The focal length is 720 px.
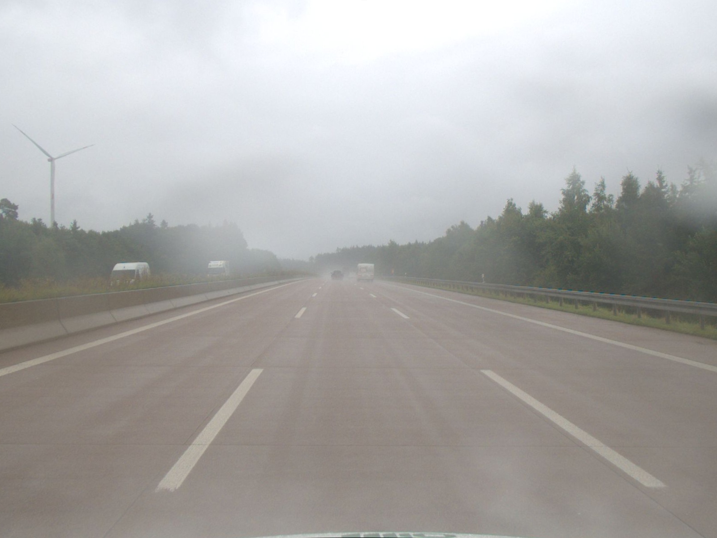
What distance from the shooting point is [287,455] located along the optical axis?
6.02m

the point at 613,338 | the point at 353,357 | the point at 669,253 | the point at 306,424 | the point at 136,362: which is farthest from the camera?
the point at 669,253

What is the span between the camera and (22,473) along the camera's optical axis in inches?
214

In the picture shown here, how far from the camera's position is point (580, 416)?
7.58 meters

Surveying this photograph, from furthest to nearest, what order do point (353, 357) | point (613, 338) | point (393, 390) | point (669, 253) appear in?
1. point (669, 253)
2. point (613, 338)
3. point (353, 357)
4. point (393, 390)

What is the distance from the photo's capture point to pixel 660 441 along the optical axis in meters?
6.56

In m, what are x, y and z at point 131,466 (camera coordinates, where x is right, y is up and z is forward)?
(-1.76, -1.46, 5.63)

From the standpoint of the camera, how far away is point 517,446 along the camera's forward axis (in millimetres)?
6319

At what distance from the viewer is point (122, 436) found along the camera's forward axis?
6.74m

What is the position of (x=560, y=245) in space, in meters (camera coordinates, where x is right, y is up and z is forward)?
(20.43, 2.31, 73.05)

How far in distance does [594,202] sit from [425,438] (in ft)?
246

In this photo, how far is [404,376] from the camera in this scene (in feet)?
34.4

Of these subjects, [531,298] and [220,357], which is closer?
[220,357]

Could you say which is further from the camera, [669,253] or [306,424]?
[669,253]

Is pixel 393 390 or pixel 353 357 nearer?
pixel 393 390

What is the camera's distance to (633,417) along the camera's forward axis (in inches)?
303

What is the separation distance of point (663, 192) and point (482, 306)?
3620 centimetres

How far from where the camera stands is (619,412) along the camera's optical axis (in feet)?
26.0

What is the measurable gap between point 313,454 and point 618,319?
19330 millimetres

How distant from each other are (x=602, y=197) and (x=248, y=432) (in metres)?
75.6

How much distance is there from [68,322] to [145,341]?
222 cm

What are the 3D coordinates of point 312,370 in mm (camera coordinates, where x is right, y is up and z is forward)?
(-696, -1479, 10997)

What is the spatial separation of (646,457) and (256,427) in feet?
11.7
